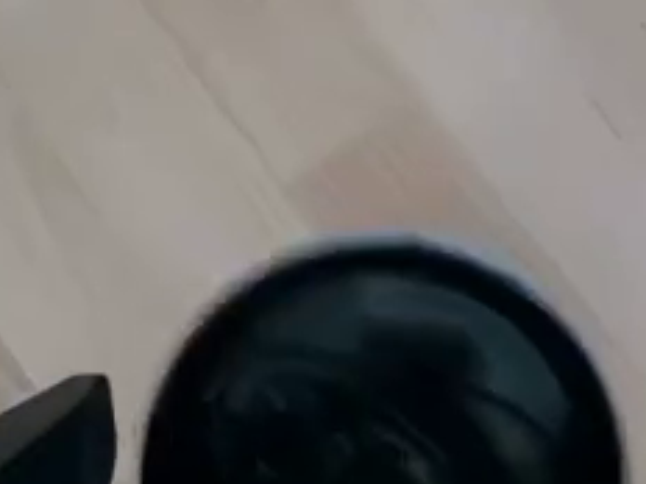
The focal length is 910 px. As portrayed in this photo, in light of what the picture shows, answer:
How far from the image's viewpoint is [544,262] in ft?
0.819

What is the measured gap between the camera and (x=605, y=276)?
0.811 feet

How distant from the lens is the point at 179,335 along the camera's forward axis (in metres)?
0.263

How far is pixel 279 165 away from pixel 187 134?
2.8 centimetres

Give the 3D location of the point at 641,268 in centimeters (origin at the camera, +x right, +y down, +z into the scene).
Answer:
(8.8, 0.7, 24.6)

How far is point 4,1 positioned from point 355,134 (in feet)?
0.366

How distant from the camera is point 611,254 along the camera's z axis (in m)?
0.247

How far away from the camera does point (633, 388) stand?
0.245 metres

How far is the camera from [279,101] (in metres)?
0.261

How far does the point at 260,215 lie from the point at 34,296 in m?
0.071

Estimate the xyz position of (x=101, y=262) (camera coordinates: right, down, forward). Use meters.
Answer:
(-0.064, 0.006, 0.266)

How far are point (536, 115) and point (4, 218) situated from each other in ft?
0.514

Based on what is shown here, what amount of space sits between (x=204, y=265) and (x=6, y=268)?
6.0 centimetres

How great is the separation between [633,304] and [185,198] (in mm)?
129

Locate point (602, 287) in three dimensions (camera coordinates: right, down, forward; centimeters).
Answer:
(7.7, 1.3, 24.7)

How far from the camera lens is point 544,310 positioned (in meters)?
0.248

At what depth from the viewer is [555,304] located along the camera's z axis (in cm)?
24.9

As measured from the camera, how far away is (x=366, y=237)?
25.6 cm
